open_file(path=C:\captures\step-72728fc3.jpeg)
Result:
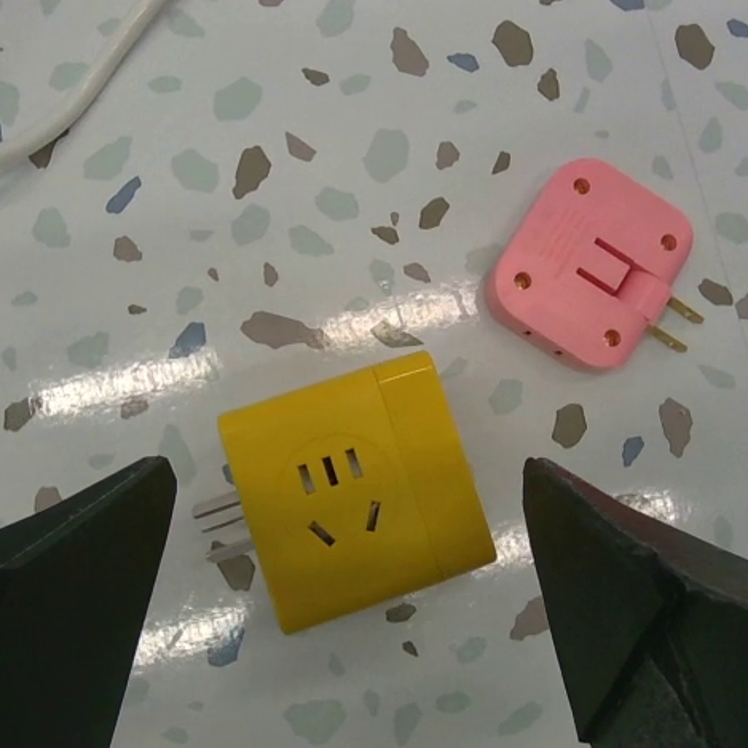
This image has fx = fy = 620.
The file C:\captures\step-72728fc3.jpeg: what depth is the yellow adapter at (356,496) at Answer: 15.6 centimeters
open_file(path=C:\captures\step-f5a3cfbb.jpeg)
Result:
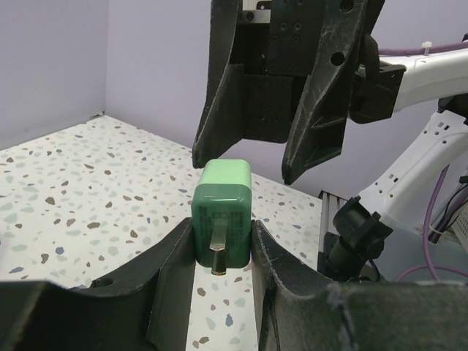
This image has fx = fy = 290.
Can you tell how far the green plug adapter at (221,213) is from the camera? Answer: 12.4 centimeters
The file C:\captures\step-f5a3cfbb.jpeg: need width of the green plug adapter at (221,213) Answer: 2.6 centimeters
